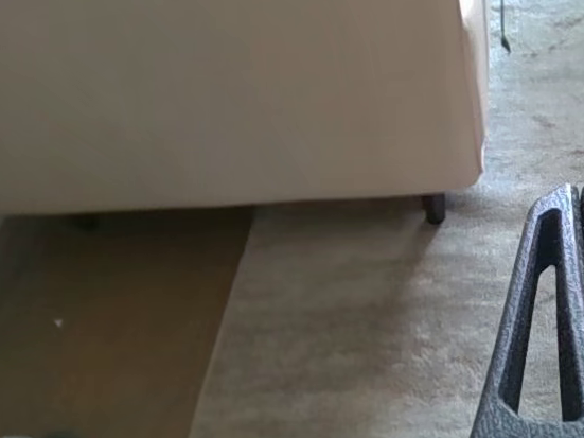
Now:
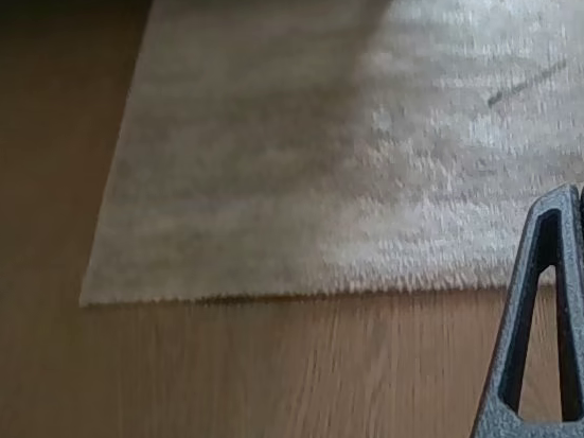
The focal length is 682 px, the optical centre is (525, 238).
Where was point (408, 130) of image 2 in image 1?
[444, 340]
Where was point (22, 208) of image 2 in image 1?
[135, 399]
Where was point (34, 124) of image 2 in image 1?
[149, 331]
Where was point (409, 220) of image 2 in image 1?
[444, 412]
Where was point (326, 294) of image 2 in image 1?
out of view
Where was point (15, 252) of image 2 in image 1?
[126, 436]
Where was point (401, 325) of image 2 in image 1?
out of view
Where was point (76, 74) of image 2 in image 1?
[186, 291]
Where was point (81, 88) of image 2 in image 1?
[188, 302]
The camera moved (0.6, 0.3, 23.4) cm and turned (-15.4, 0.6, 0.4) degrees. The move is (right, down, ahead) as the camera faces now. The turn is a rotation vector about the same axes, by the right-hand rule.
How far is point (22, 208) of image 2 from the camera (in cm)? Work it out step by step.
Match in image 1: (135, 399)
Lens distortion: small
With the camera's turn undone = (135, 399) rotated by (15.4, -0.6, -0.4) degrees = (137, 216)
Disparity in x = 137 - 22 = 115 px
Pixels from centre = 137 - 525 = -388 px
Depth = (focal length × move right - pixels from centre × move ahead) / disparity = (682 × 0.6 - (-388) × 23.4) / 115 = (409.2 - (-9079.2)) / 115 = 9488.4 / 115 = 82.5 cm
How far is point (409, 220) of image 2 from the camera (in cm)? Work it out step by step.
Match in image 1: (444, 412)
Lens distortion: small
With the camera's turn undone = (444, 412) rotated by (15.4, -0.6, -0.4) degrees = (440, 226)
Disparity in x = 440 - 409 = 31 px
Pixels from centre = 440 - 525 = -85 px
Depth = (focal length × move right - pixels from centre × move ahead) / disparity = (682 × 0.6 - (-85) × 23.4) / 31 = (409.2 - (-1989)) / 31 = 2398.2 / 31 = 77.4 cm
